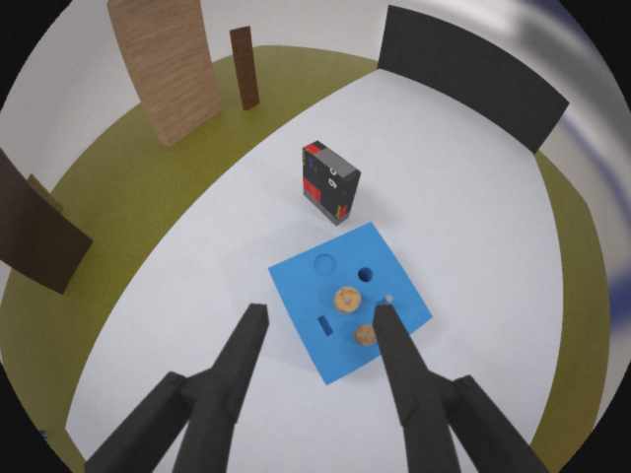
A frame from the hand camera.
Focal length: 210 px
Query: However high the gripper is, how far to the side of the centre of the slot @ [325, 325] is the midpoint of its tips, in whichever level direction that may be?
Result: 7 millimetres.
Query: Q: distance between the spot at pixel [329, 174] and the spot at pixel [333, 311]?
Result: 137 millimetres.
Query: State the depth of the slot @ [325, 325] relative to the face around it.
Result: 7 millimetres.
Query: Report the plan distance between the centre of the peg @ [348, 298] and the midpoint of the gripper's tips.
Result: 32 millimetres.
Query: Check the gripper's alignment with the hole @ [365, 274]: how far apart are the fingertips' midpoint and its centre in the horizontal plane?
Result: 62 millimetres.
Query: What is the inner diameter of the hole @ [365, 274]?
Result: 14 millimetres.
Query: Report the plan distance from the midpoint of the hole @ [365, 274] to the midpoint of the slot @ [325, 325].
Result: 57 millimetres.
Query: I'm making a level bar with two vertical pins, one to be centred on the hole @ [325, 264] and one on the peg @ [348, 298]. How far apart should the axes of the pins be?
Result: 37 millimetres.
